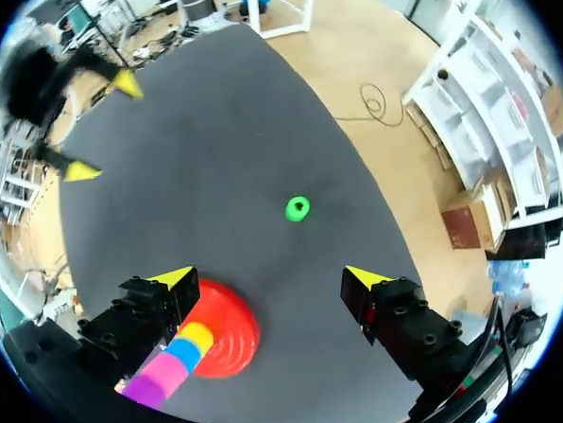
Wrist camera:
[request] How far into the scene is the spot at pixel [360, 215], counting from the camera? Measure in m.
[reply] Around 0.280 meters.
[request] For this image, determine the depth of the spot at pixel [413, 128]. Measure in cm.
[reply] Around 110.9 centimeters.
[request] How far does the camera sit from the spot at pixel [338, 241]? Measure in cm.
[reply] I'd say 27.5 centimeters.
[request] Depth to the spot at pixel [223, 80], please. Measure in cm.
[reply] 31.3 centimeters from the camera.
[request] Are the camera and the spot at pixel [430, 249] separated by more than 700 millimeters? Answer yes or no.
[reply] yes
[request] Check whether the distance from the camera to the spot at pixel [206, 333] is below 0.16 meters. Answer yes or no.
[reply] no
